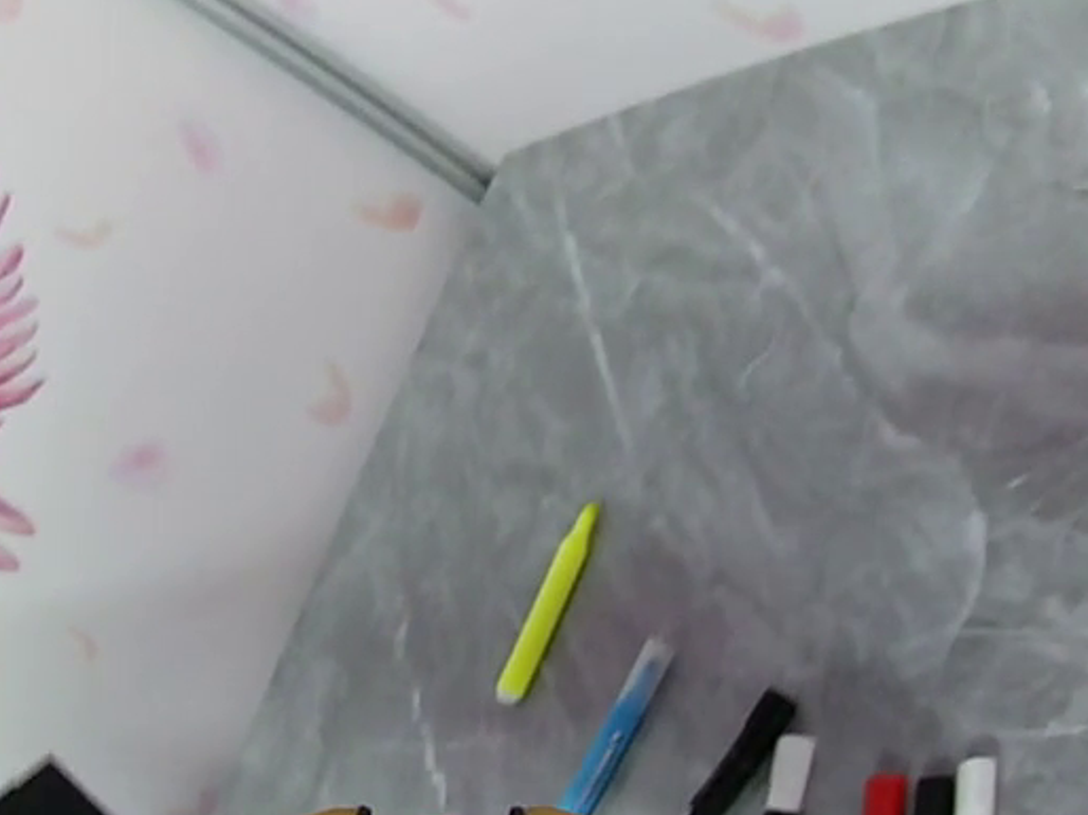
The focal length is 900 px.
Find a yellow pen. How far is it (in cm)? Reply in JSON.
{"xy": [538, 627], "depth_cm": 48.7}
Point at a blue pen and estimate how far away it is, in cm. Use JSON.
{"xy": [644, 676], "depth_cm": 41.1}
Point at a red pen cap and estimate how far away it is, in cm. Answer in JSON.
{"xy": [885, 792], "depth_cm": 27.6}
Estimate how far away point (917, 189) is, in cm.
41.2
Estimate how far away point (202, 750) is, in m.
0.761
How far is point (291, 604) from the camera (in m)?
0.809
